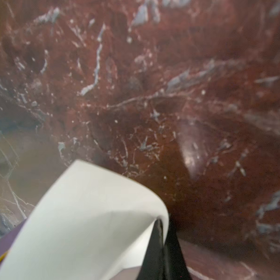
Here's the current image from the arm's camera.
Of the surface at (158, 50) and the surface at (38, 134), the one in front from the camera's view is the surface at (158, 50).
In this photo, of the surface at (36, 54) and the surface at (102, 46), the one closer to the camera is the surface at (102, 46).
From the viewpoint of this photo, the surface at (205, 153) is 7 centimetres away.
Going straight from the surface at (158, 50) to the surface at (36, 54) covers 8 centimetres.
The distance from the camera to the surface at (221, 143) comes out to 6 centimetres.
